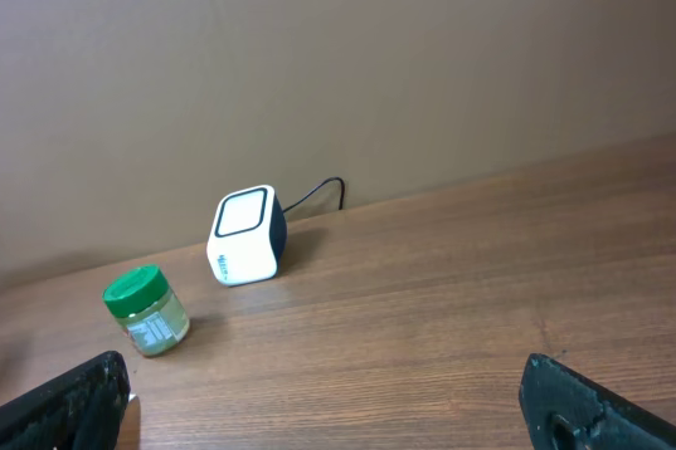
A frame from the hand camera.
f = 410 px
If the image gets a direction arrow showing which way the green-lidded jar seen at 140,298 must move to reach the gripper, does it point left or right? right
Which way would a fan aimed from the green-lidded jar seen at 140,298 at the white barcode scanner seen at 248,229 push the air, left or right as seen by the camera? right
